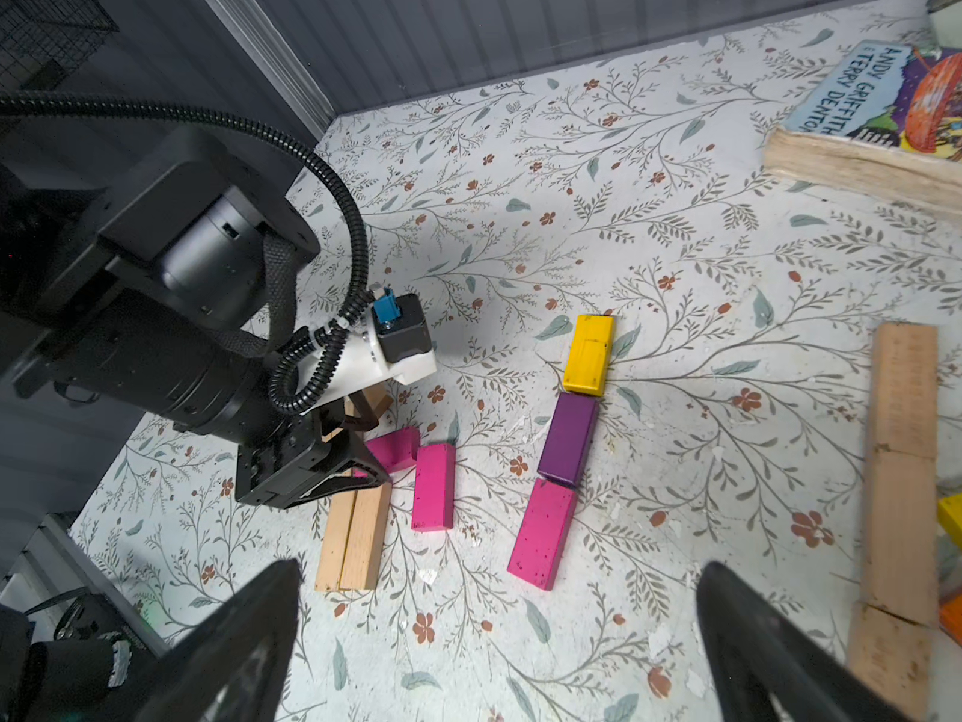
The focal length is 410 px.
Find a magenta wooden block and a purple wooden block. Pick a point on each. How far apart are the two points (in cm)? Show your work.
Magenta wooden block: pixel (548, 515), depth ≈ 27.3 cm
Purple wooden block: pixel (576, 412), depth ≈ 29.7 cm
Offset across the image ≈ 6.6 cm
Depth offset = 29.7 - 27.3 = 2.4 cm
Straight-line distance = √(offset across the image² + depth offset²) = √(6.6² + 2.4²) = 7.0 cm
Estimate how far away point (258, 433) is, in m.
0.24
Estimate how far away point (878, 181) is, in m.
0.28
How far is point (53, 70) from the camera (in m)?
0.48
